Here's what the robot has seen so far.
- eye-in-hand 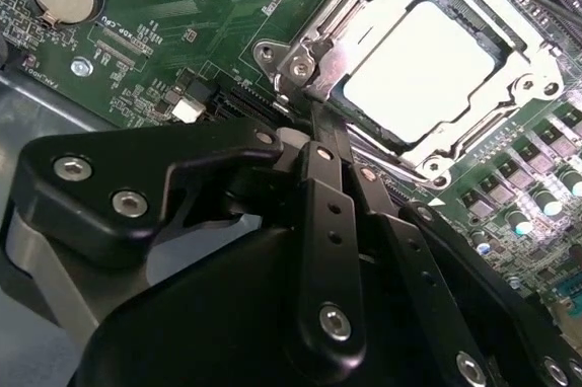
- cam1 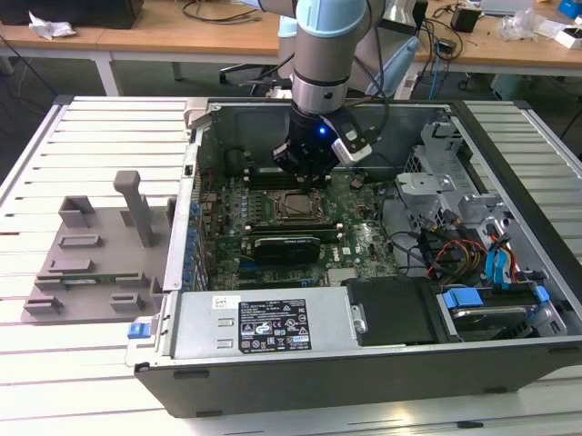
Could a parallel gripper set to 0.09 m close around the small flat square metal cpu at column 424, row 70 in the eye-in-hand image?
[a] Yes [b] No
a
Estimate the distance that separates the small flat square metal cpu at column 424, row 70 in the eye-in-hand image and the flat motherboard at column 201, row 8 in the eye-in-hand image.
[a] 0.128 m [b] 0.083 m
b
